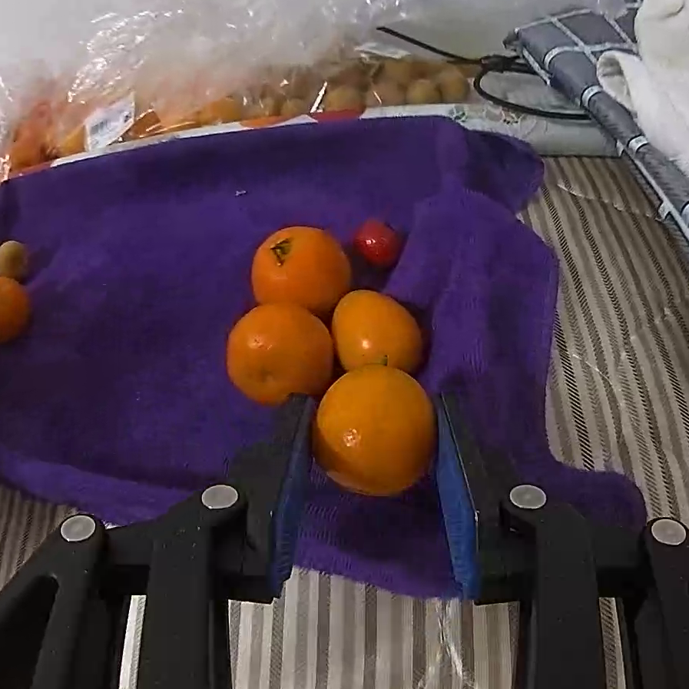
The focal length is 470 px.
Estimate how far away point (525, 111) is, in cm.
25.4
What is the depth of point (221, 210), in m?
0.262
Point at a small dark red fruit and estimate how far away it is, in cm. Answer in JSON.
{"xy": [379, 244], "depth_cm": 20.4}
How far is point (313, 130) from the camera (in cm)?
25.3
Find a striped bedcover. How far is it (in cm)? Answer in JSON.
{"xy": [404, 687], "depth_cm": 11.0}
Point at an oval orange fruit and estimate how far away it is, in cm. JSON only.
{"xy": [370, 327], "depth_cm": 16.5}
